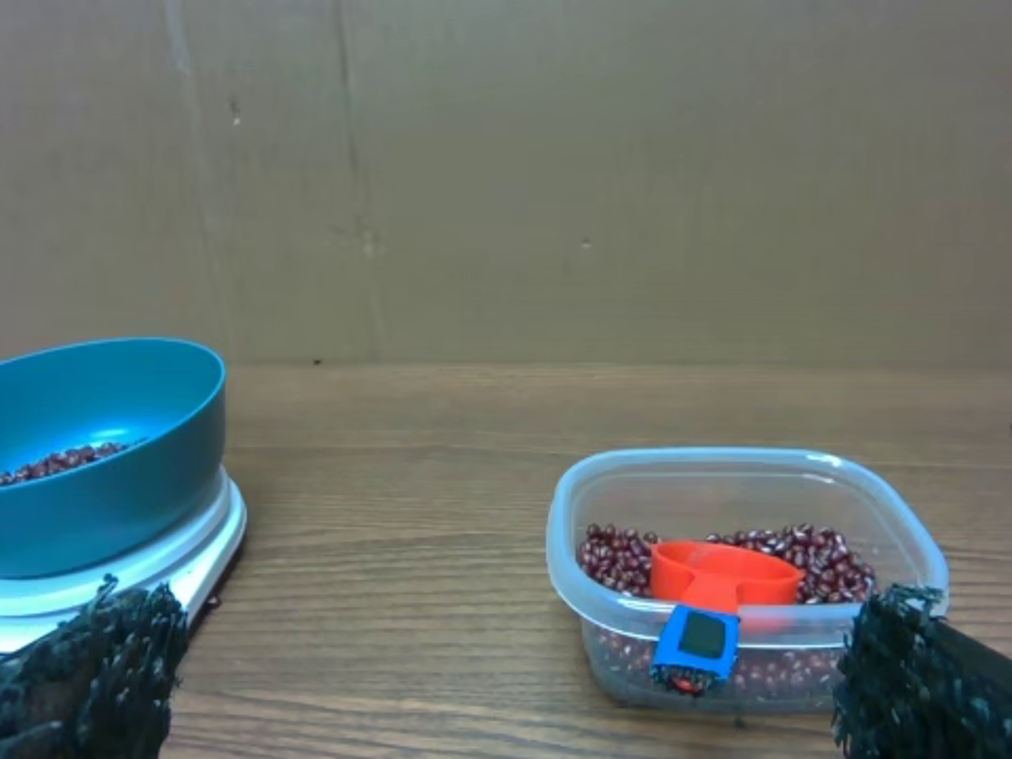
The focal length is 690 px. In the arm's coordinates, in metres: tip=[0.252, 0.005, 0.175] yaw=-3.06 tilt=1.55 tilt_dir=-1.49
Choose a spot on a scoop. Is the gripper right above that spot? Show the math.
Scoop: at (726, 580)
Spot straight below the gripper: below the image
Gap right in the image ~ 0.078 m
Gap up in the image ~ 0.138 m
Image right, in the arm's axes = (cos(yaw), sin(yaw)) = (cos(-3.06), sin(-3.06)) = (-0.997, -0.082)
Image up, in the arm's axes = (-sin(yaw), cos(yaw)) = (0.082, -0.997)
Move = gap right * image right + gap up * image up = 0.078 * (-0.997, -0.082) + 0.138 * (0.082, -0.997) = (-0.066, -0.144) m
Goal = tip + move = (0.252, 0.005) + (-0.066, -0.144) = (0.186, -0.139) m
Length of the move = sqrt((-0.066)**2 + (-0.144)**2) = 0.158 m
Lined up (within 0.02 m)? 0.158 >= 0.02, so no
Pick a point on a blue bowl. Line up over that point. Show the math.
Blue bowl: at (112, 391)
Spot straight below the gripper: below the image
Gap right in the image ~ -0.261 m
Gap up in the image ~ 0.310 m
Image right, in the arm's axes = (cos(yaw), sin(yaw)) = (cos(-3.06), sin(-3.06)) = (-0.997, -0.082)
Image up, in the arm's axes = (-sin(yaw), cos(yaw)) = (0.082, -0.997)
Move = gap right * image right + gap up * image up = -0.261 * (-0.997, -0.082) + 0.310 * (0.082, -0.997) = (0.286, -0.288) m
Goal = tip + move = (0.252, 0.005) + (0.286, -0.288) = (0.538, -0.283) m
Length of the move = sqrt(0.286**2 + (-0.288)**2) = 0.406 m
Already lined up (within 0.02 m)? 0.406 >= 0.02, so no
